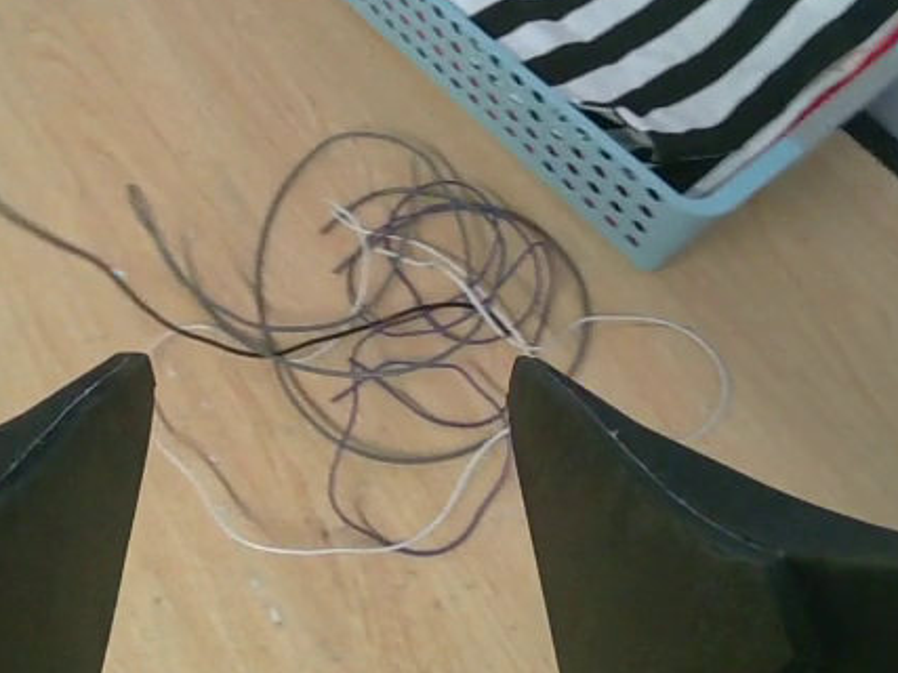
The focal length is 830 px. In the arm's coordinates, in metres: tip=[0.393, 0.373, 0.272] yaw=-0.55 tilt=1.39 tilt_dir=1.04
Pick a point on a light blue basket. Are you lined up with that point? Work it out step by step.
Light blue basket: at (640, 213)
Where the gripper would land if it went straight down: (403, 593)
Error right in the picture ≈ 0.121 m
Error up in the picture ≈ 0.162 m
Picture right, in the arm's axes = (cos(yaw), sin(yaw)) = (cos(-0.55), sin(-0.55)) = (0.853, -0.523)
Picture up, in the arm's axes = (-sin(yaw), cos(yaw)) = (0.523, 0.853)
Move = error right × picture right + error up × picture up = 0.121 × (0.853, -0.523) + 0.162 × (0.523, 0.853) = (0.188, 0.075) m
Goal = tip + move = (0.393, 0.373) + (0.188, 0.075) = (0.581, 0.448) m
Distance to move = √(0.188² + 0.075²) = 0.202 m
Lined up (within 0.02 m)? 0.202 ≥ 0.02, so no
